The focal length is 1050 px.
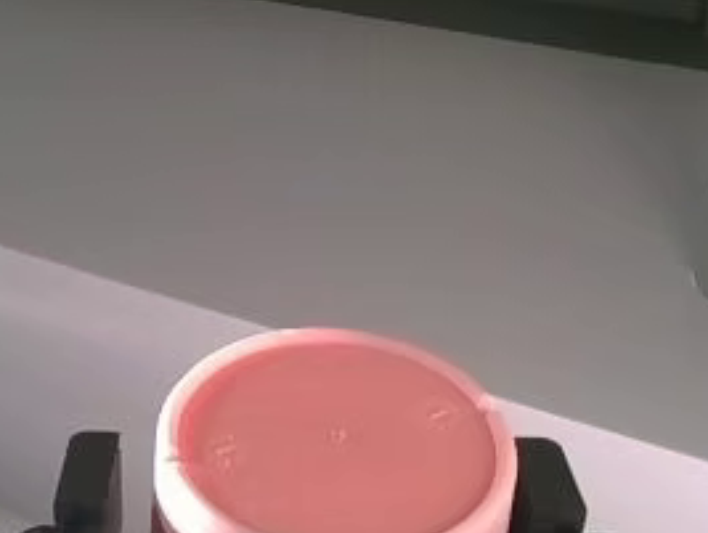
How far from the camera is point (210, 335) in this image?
75.4 cm

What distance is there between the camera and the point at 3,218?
822 mm

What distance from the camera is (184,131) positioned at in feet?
2.898

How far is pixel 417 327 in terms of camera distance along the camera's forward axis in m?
0.703

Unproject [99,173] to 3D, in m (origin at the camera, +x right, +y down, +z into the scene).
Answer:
(-0.210, -0.076, 0.853)

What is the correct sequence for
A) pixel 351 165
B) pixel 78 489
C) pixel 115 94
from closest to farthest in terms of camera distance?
pixel 78 489
pixel 351 165
pixel 115 94

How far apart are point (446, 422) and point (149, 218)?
2.210 ft

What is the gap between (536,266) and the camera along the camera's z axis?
2.419ft

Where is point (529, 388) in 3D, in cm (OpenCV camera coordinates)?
(10.7, 7.6, 65.8)

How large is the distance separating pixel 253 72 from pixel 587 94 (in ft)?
0.936

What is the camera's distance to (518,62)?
3.016 feet

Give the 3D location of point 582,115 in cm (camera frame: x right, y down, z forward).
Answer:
(17.8, -11.8, 85.8)

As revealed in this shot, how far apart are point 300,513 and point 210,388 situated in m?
0.028

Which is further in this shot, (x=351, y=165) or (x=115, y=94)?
(x=115, y=94)

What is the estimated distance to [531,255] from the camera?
74.5cm

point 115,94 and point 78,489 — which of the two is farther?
point 115,94

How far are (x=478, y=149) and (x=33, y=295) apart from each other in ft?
1.222

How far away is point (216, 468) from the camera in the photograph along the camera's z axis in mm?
144

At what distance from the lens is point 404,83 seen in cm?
91.0

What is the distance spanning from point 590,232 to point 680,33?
0.268 meters

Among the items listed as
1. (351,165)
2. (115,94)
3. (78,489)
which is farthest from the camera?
(115,94)
